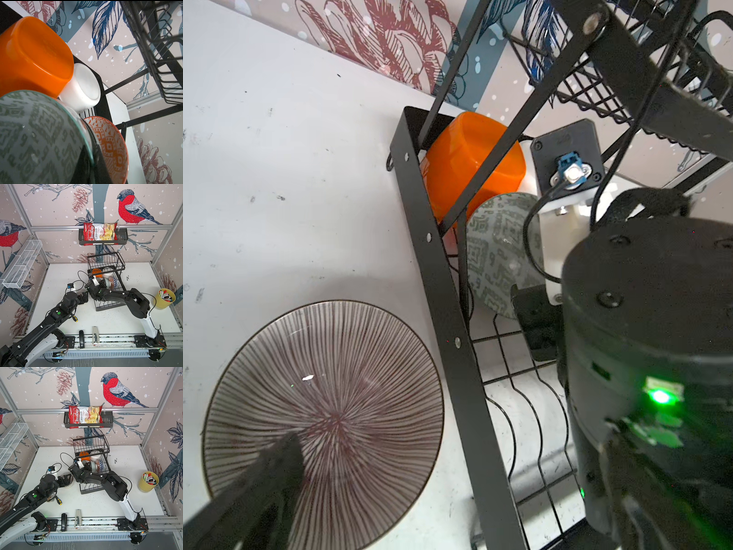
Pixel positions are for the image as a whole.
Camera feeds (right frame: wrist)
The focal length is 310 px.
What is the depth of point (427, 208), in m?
0.29
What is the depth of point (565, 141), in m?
0.15
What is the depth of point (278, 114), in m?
0.35
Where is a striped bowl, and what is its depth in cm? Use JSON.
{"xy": [322, 418], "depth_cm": 19.5}
